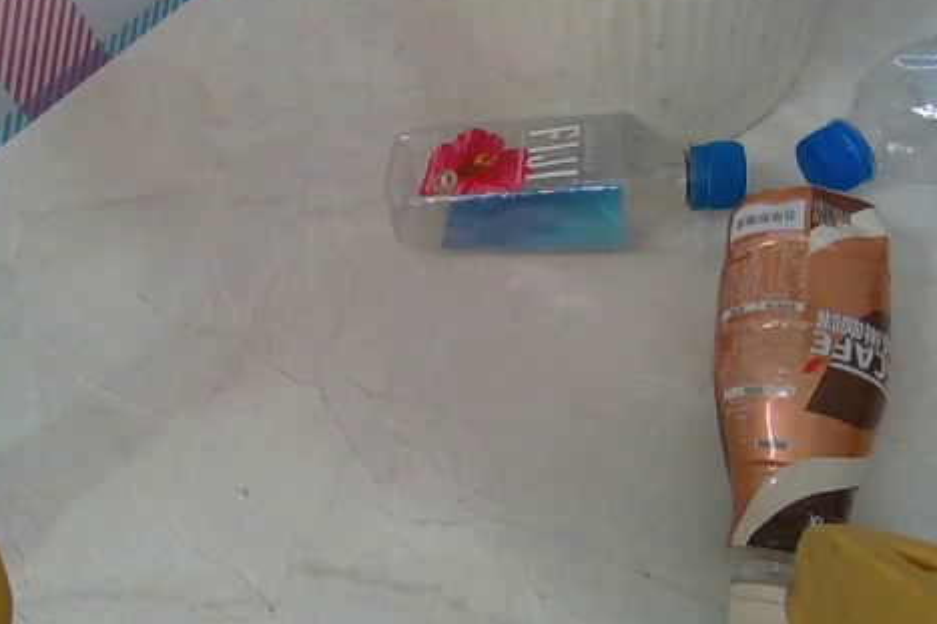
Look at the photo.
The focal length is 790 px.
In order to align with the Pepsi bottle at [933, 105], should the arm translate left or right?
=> It's right for the Pepsi bottle at [933, 105].
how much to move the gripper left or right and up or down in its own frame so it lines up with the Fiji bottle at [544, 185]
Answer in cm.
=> The sideways and vertical offset from the gripper's axis to the Fiji bottle at [544, 185] is 6.8cm to the right and 4.5cm down.
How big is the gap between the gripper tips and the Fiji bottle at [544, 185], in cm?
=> Distance is 27.5cm.
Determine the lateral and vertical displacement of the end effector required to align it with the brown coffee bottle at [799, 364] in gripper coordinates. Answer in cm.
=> The gripper should go 13.8cm to the right and 7.0cm down.
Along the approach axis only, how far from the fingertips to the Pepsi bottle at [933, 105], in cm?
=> About 26.2cm along the axis.
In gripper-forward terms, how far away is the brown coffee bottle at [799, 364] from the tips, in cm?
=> 15.7cm in the pointing direction.
